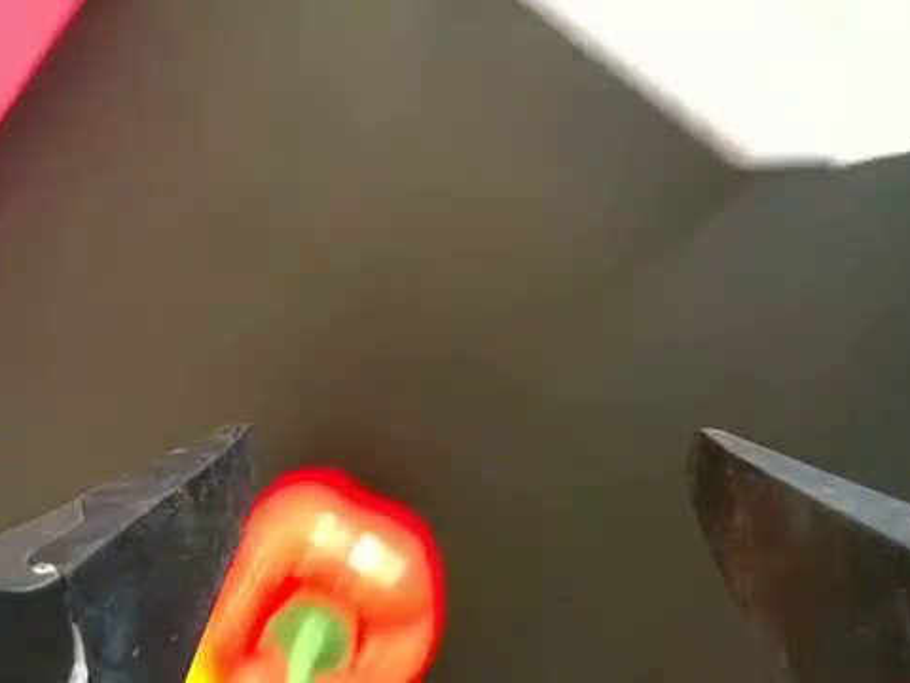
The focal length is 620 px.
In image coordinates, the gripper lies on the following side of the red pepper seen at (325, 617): right.
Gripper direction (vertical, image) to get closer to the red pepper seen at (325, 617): down.
